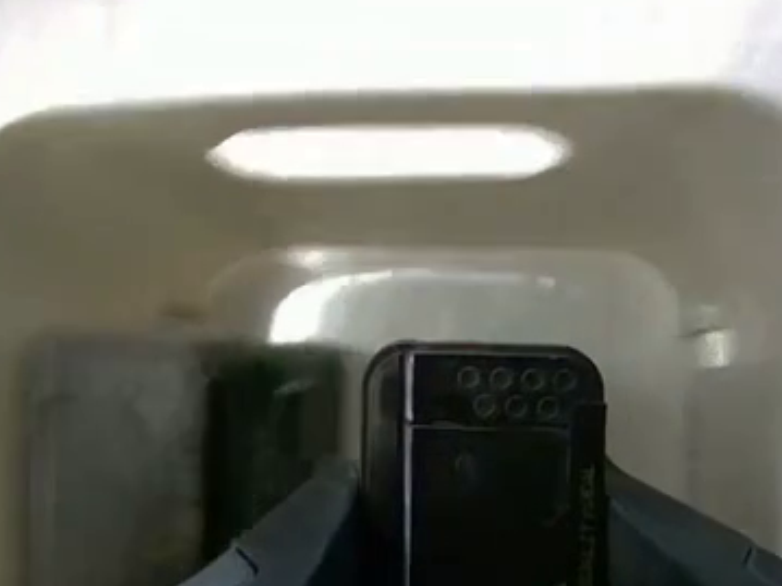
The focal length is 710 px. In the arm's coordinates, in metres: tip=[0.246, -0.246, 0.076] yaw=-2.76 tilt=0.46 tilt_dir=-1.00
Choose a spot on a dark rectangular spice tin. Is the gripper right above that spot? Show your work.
Dark rectangular spice tin: pixel (482, 543)
Where the gripper would land: (463, 493)
Gap right in the image: about 0.002 m
Gap up in the image: about -0.004 m
Image right, in the arm's axes = (cos(yaw), sin(yaw)) = (cos(-2.76), sin(-2.76)) = (-0.928, -0.372)
Image up, in the arm's axes = (-sin(yaw), cos(yaw)) = (0.372, -0.928)
Move = gap right * image right + gap up * image up = 0.002 * (-0.928, -0.372) + (-0.004) * (0.372, -0.928) = (-0.003, 0.003) m
New position = tip + move = (0.246, -0.246) + (-0.003, 0.003) = (0.243, -0.243) m
Distance to move = sqrt((-0.003)^2 + 0.003^2) = 0.004 m
Lined up (within 0.02 m)? 0.004 < 0.02, so yes
